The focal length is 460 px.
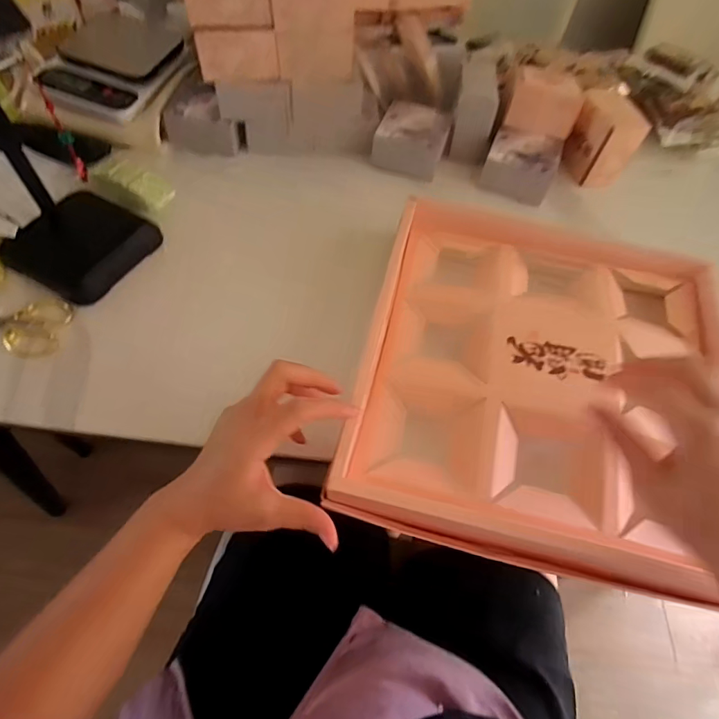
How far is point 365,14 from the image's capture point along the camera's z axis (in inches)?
22.89

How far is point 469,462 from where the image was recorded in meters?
0.36

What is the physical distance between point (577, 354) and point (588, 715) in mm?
1045

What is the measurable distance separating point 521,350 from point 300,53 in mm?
398

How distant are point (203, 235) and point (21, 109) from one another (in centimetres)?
26.3

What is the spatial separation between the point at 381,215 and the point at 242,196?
0.18 meters

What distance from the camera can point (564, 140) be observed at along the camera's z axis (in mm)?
584

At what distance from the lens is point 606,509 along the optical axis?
35.1cm

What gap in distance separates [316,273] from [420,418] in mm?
258

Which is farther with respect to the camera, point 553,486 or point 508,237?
point 508,237

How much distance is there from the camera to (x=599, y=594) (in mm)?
1027

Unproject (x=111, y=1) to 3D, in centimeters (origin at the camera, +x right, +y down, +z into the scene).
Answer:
(-35.1, -50.6, 64.4)

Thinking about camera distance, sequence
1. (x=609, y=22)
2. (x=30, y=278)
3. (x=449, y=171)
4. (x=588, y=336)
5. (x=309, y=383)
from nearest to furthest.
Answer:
1. (x=309, y=383)
2. (x=588, y=336)
3. (x=30, y=278)
4. (x=449, y=171)
5. (x=609, y=22)

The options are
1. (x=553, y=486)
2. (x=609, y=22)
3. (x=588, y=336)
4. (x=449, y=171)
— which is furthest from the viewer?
(x=609, y=22)

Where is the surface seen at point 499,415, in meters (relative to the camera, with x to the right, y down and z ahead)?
(0.116, 0.047, 0.378)

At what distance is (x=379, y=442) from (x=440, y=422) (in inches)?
2.15

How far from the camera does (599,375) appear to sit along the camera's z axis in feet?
1.29

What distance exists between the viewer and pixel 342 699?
15.36 inches

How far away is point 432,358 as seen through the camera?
0.41 meters

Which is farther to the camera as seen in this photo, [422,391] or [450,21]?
[450,21]

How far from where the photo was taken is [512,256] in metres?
0.48

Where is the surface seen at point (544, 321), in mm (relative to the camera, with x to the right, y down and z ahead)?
(172, -35, 423)
